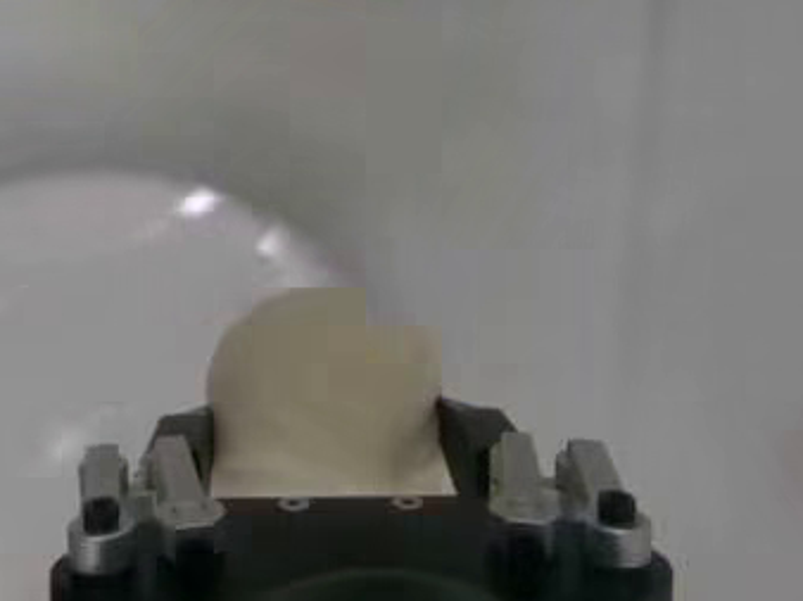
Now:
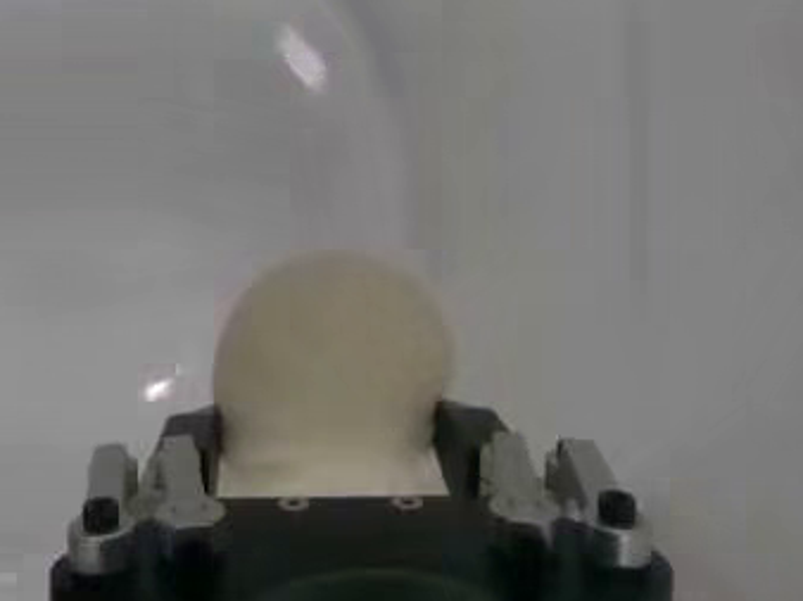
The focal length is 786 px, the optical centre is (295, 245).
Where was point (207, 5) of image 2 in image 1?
[246, 306]
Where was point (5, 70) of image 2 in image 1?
[65, 344]
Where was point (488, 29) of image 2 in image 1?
[492, 343]
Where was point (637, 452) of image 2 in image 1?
out of view
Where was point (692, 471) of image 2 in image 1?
out of view
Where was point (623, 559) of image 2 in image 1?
on the gripper
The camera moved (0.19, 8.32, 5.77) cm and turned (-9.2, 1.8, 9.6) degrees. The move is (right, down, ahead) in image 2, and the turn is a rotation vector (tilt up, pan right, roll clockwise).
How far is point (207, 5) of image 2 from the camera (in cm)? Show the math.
In image 1: (246, 306)
Lens distortion: small
With the camera's turn undone = (246, 306) rotated by (9.2, -1.8, -9.6) degrees = (222, 190)
Disparity in y = 190 − 5 = 185 px
Pixels from centre = 190 − 245 = -55 px
Depth = (focal length × move down − pixels from centre × move ahead) ÷ disparity = (786 × 8.32 − (-55) × 5.77) ÷ 185 = (6539.52 − (-317.35)) ÷ 185 = 6856.87 ÷ 185 = 37.1 cm
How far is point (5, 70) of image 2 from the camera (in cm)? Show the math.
In image 1: (65, 344)
Lens distortion: small
With the camera's turn undone = (65, 344) rotated by (9.2, -1.8, -9.6) degrees = (50, 257)
Disparity in y = 257 − 70 = 187 px
Pixels from centre = 257 − 245 = 12 px
Depth = (focal length × move down − pixels from centre × move ahead) ÷ disparity = (786 × 8.32 − 12 × 5.77) ÷ 187 = (6539.52 − 69.24) ÷ 187 = 6470.28 ÷ 187 = 34.6 cm
